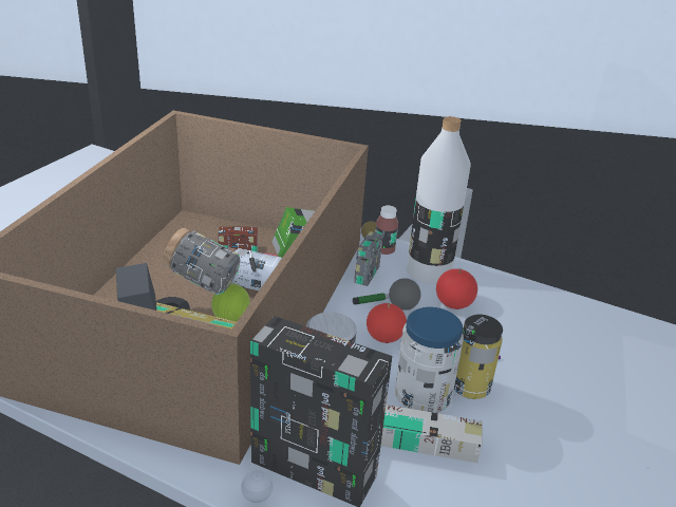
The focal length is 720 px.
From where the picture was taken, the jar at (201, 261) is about 1.13 meters away.
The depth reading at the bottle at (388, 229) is 1.40 meters.
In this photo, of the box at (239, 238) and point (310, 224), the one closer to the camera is point (310, 224).
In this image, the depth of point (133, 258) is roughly 1.37 meters.
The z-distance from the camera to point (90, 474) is 2.00 meters.
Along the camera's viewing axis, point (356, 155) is 1.30 meters out.
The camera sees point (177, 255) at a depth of 1.13 meters.
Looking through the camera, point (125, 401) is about 0.97 meters away.
